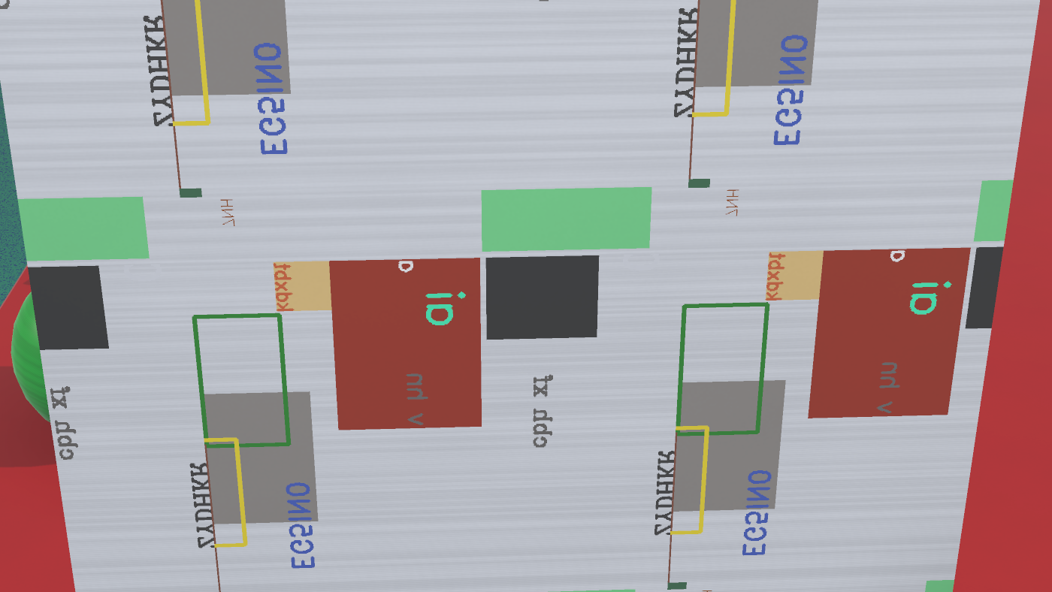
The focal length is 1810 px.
Depth to the spot at (231, 545), please.
a. 40.3 cm
b. 14.8 cm
c. 66.4 cm
d. 24.4 cm
-> a
What depth would a depth sensor at the camera report for the spot at (54, 493)?
a. 23.0 cm
b. 38.1 cm
c. 63.0 cm
d. 13.9 cm
-> c
Looking at this photo, what's the depth of the spot at (292, 315)?
a. 37.5 cm
b. 26.7 cm
c. 19.0 cm
d. 52.7 cm
-> a
Tell me the distance from the viewpoint to the spot at (385, 323).
a. 116.9 cm
b. 66.4 cm
c. 37.7 cm
d. 205.7 cm
-> c
What's the straight distance from the spot at (403, 345) over to the spot at (887, 366)?
a. 10.4 cm
b. 15.2 cm
-> a
How far off is the spot at (292, 315) from the spot at (385, 323)?
-> 1.9 cm.
What is the depth value of the spot at (159, 252)?
a. 215.0 cm
b. 119.2 cm
c. 36.7 cm
d. 66.1 cm
-> c
From where this photo was taken, how far away is the spot at (403, 345)?
a. 54.1 cm
b. 109.6 cm
c. 77.0 cm
d. 38.0 cm
-> d
